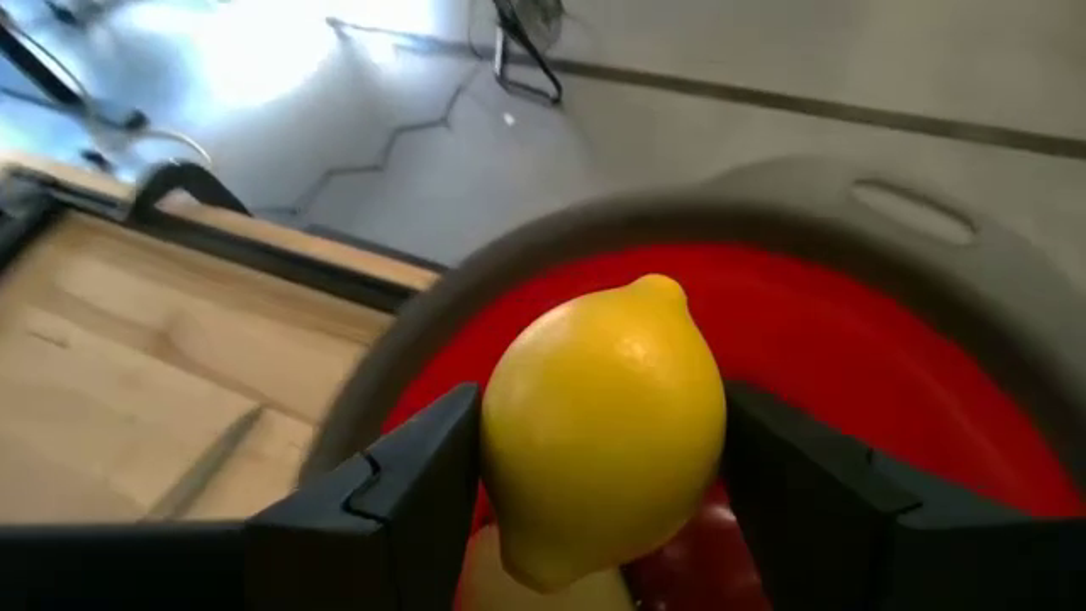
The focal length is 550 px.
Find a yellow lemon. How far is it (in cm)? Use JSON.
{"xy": [608, 425], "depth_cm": 8.2}
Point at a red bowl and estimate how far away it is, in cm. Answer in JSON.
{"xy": [900, 399], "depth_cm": 15.2}
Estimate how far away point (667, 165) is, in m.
1.635
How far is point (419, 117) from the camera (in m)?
1.884
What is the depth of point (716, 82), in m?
1.801
